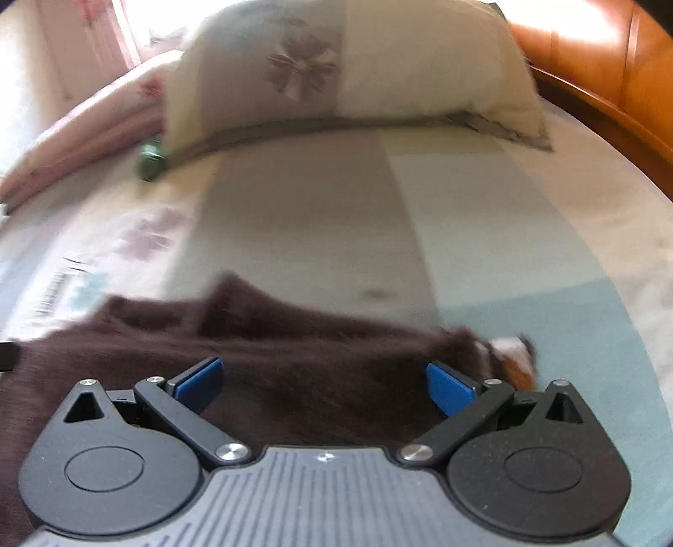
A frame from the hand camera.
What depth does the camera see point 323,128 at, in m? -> It's about 0.46m away.
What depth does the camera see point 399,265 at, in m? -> It's about 0.24m away.
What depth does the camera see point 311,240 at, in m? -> It's about 0.27m away.
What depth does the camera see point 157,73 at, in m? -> It's about 0.55m away.
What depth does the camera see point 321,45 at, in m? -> It's about 0.40m away.
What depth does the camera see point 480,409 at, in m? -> It's about 0.07m away.
